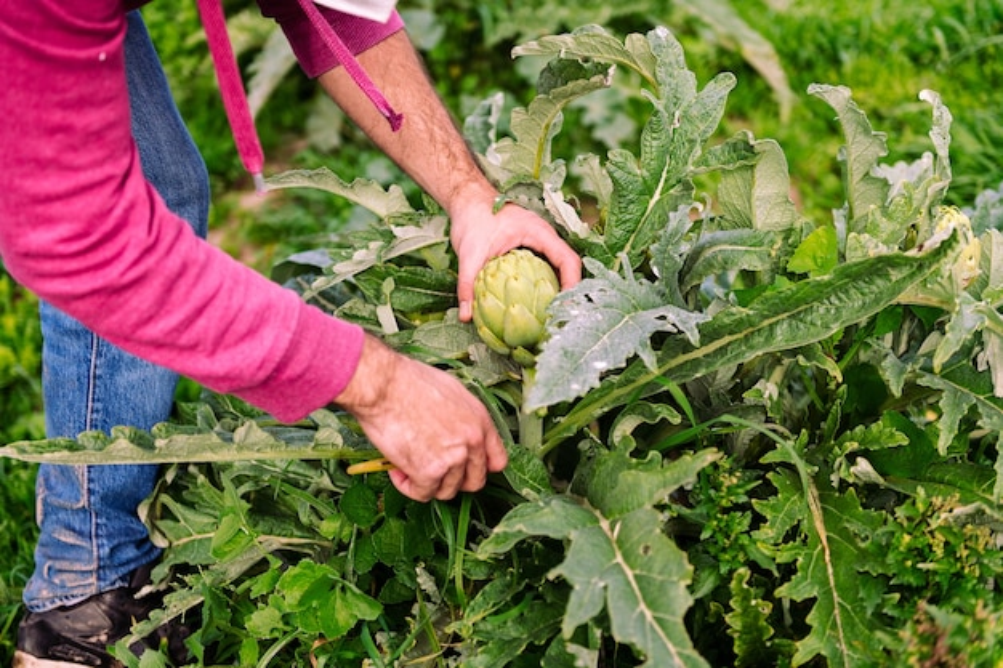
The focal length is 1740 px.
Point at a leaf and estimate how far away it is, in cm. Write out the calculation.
Location: (750, 332)
Opposite edges: (535, 406), (955, 245)
Size in the image = √((955 − 535)² + (406 − 245)²) = 450 px
Actual size ≈ 39.0 cm
Depth = focal length × actual size / size in the image = 1740 × 39.0 / 450 = 150.8 cm
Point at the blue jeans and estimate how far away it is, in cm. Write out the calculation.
Location: (111, 382)
Opposite edges: (72, 603), (135, 12)
Size in the image = √((135 − 72)² + (603 − 12)²) = 594 px
Actual size ≈ 61.4 cm
Depth = focal length × actual size / size in the image = 1740 × 61.4 / 594 = 179.9 cm
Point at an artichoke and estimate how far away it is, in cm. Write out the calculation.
Location: (515, 303)
Opposite edges: (510, 354), (519, 249)
Size in the image = √((519 − 510)² + (354 − 249)²) = 105 px
Actual size ≈ 9.8 cm
Depth = focal length × actual size / size in the image = 1740 × 9.8 / 105 = 162.4 cm
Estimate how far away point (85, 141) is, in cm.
135.0
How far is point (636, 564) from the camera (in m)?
1.45
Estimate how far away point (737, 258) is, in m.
1.61
